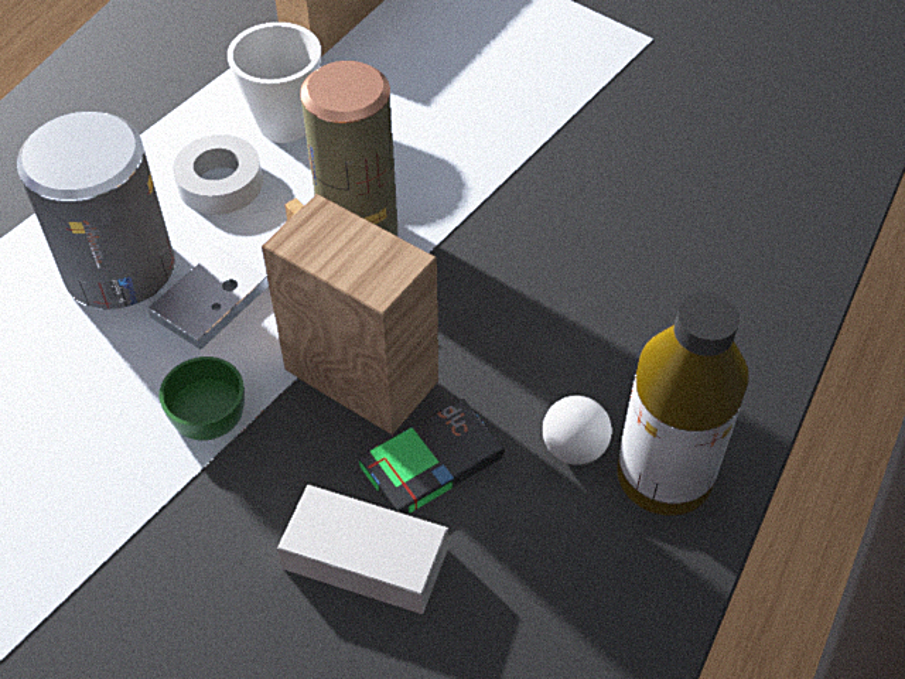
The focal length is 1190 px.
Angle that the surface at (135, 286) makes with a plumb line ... 0°
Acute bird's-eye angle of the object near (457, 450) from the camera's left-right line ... 34°
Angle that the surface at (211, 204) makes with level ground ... 90°
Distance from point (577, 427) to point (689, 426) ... 0.083 m
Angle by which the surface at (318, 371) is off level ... 90°
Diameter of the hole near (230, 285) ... 0.011 m
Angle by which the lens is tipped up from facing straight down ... 37°
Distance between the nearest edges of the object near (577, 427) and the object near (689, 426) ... 0.007 m
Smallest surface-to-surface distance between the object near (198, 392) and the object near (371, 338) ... 0.029 m
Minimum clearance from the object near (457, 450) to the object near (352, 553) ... 0.008 m
